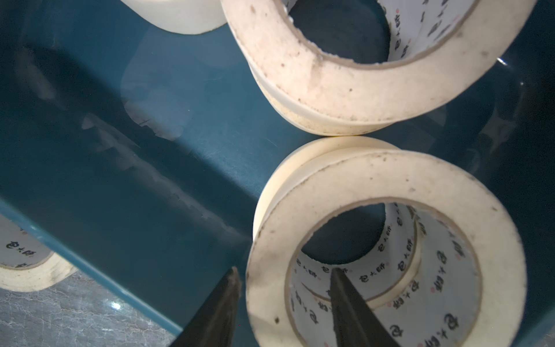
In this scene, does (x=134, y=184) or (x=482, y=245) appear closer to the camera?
(x=482, y=245)

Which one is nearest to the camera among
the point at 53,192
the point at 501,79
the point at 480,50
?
the point at 480,50

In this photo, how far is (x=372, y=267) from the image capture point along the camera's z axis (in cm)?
14.2

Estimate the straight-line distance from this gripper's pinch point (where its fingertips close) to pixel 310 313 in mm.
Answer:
28

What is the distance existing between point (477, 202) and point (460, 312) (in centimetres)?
4.9

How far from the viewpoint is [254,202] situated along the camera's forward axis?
157 mm

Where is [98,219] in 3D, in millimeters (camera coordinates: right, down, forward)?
(-103, 27, 110)

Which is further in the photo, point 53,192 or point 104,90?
point 104,90

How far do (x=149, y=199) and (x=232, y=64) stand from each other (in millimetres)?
110

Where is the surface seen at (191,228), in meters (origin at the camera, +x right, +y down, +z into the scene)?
(-0.066, 0.041, 0.144)

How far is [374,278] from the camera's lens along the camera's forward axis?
132 millimetres

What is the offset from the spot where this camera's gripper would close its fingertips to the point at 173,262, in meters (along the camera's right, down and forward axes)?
(-0.065, 0.002, 0.021)

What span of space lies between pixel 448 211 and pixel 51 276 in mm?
247

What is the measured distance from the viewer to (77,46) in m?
0.15

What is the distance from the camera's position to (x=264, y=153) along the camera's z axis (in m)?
0.15

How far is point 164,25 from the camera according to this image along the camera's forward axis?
137 millimetres

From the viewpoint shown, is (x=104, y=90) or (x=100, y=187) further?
(x=104, y=90)

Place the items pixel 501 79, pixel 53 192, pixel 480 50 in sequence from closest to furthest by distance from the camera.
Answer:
pixel 480 50 → pixel 53 192 → pixel 501 79

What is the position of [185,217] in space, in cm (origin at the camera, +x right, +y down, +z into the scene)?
(-7.3, 3.4, 14.8)

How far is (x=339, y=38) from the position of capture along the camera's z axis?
140 millimetres

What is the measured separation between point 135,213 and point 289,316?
0.366ft

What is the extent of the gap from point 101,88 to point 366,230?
235 mm

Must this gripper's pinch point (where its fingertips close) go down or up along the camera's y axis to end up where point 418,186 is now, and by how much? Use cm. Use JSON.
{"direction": "up", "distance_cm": 4.4}

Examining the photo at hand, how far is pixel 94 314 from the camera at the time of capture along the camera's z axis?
7.21 inches

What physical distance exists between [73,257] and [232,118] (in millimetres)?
113

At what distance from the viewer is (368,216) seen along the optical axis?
0.504 feet

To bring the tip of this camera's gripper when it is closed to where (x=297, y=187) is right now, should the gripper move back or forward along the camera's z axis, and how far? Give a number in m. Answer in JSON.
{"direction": "back", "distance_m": 0.017}
